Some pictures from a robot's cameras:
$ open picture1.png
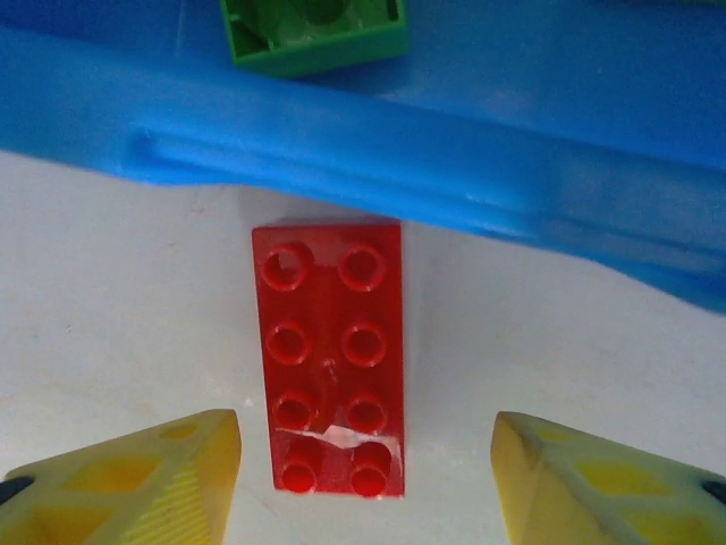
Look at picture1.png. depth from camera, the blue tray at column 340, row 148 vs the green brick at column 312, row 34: closer
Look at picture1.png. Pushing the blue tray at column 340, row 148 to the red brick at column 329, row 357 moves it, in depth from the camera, farther
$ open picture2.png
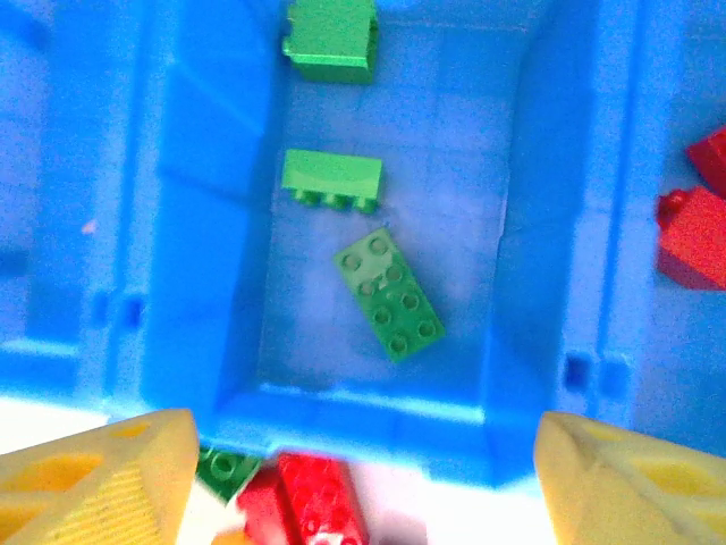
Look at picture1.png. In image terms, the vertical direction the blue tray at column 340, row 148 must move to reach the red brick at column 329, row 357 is down.
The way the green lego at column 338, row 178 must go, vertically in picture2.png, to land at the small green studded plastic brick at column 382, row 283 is down.
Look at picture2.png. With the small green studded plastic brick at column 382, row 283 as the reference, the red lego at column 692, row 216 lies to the right in the picture.
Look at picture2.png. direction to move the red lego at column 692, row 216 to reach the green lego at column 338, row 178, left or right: left
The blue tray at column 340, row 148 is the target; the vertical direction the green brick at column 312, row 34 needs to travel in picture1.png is down.
